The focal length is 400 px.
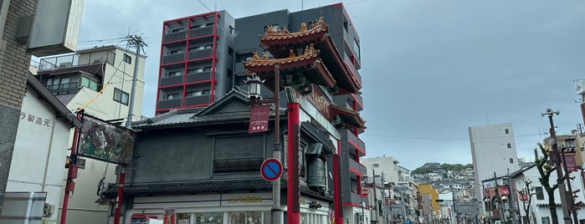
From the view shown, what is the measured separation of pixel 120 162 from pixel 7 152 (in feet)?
52.1

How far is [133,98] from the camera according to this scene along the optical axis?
2434cm

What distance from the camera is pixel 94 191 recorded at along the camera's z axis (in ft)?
96.3

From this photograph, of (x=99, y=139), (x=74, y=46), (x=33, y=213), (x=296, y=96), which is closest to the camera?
(x=33, y=213)

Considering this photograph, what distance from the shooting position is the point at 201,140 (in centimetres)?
2327

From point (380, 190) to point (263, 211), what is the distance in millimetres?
61838

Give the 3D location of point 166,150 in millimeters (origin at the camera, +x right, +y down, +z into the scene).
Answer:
(-7427, 2302, 23625)

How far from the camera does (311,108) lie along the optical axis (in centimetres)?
1912

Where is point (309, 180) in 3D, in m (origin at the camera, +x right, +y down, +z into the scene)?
(1.01, 4.10, 24.02)

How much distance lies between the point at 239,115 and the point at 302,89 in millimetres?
6356

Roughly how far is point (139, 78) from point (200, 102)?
14.6 metres

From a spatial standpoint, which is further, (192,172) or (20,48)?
(192,172)

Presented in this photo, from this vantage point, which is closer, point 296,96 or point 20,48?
point 20,48

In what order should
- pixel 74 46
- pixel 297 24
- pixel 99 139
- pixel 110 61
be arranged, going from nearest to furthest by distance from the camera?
pixel 74 46 < pixel 99 139 < pixel 110 61 < pixel 297 24

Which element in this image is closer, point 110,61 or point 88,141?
point 88,141

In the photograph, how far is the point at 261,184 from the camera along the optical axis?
67.1 ft

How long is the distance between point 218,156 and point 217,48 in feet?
142

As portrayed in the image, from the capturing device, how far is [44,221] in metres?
18.8

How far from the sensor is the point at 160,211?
22.3m

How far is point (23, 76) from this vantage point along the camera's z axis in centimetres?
785

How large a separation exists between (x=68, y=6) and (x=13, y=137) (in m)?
2.58

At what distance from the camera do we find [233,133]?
22609mm

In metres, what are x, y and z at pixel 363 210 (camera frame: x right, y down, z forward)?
(8.85, 12.23, 49.66)
